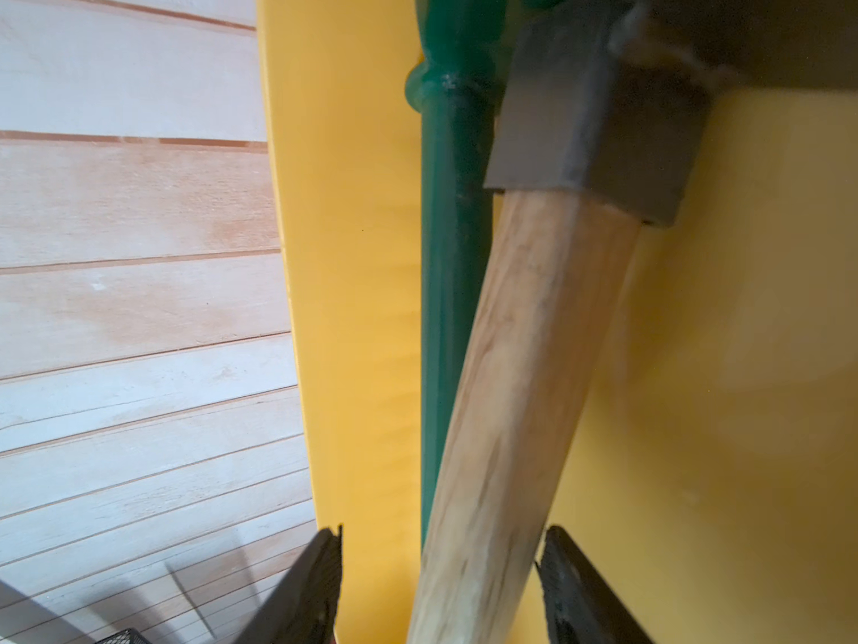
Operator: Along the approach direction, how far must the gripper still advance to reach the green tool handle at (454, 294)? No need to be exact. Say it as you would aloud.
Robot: four centimetres
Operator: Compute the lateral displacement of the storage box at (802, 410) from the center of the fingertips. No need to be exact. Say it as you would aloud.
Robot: seven centimetres to the right
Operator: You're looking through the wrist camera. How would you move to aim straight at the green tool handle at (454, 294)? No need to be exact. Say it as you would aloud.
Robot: zero centimetres to the right and five centimetres up
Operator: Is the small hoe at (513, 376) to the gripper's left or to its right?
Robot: right
